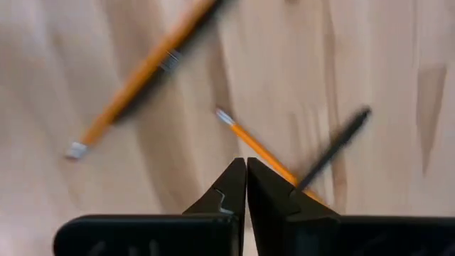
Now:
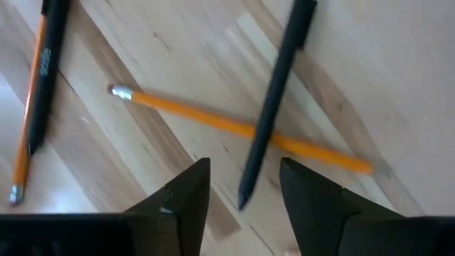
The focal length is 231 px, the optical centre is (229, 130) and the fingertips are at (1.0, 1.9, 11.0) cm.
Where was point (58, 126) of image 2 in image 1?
[149, 110]
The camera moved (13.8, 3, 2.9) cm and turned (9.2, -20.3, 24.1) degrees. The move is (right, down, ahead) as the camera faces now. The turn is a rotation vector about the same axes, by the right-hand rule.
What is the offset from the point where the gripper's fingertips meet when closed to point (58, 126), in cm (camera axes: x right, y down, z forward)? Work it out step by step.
Same point in image 1: (149, 110)
Lens distortion: small
Corrected for the turn = (149, 110) rotated by (-9.2, 20.3, -24.1) degrees = (238, 163)
Shift in x = 238 - 58 = 180 px
Pixels from centre = 238 - 229 = 9 px
Depth = (focal length * move right - pixels from centre * move ahead) / shift = (231 * 13.8 - 9 * 2.9) / 180 = (3187.8 - 26.1) / 180 = 3161.7 / 180 = 17.6 cm
Right of the camera ~ -13.2 cm
Down from the camera ~ -0.2 cm
Offset = (right, down, depth) - fingertips = (-13.2, -0.2, 17.6) - (1.0, 1.9, 11.0) = (-14.2, -2.1, 6.6) cm
Between the fingers? no
